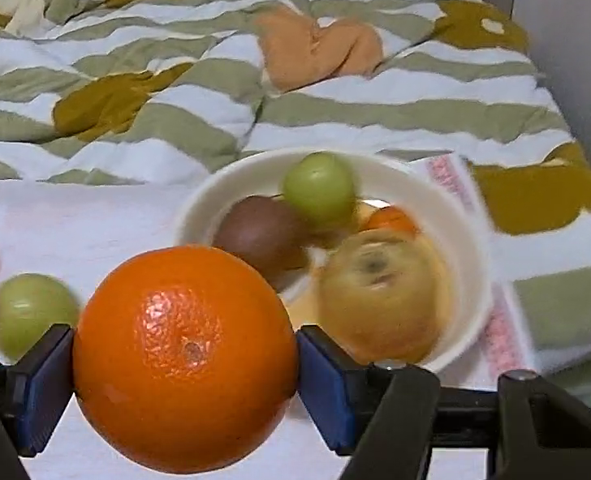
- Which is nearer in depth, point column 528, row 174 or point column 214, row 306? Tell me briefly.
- The nearer one is point column 214, row 306.
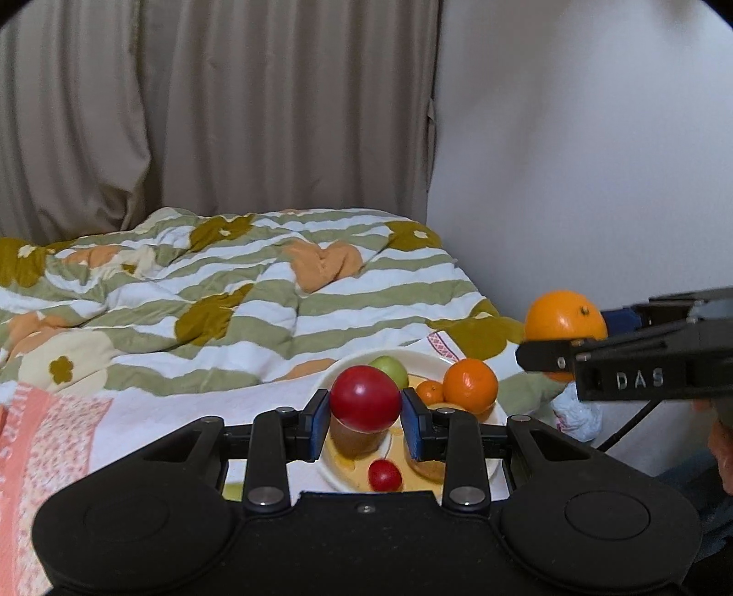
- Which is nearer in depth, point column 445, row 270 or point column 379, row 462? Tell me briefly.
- The nearer one is point column 379, row 462.
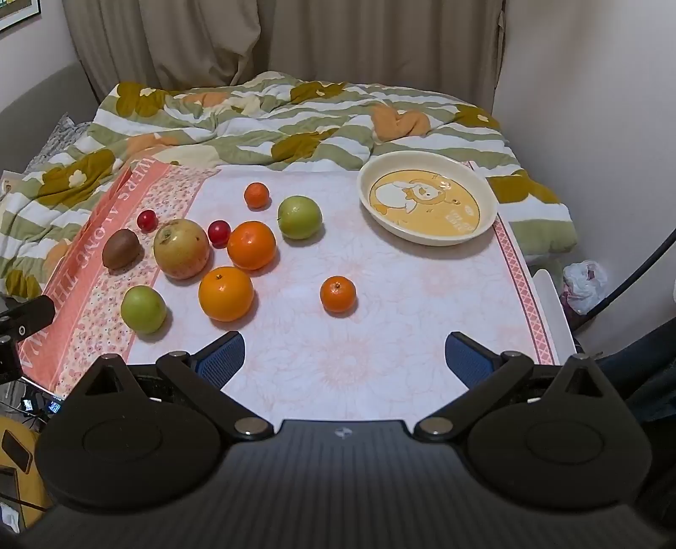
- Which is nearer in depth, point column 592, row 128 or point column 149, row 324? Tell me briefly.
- The nearer one is point column 149, row 324.
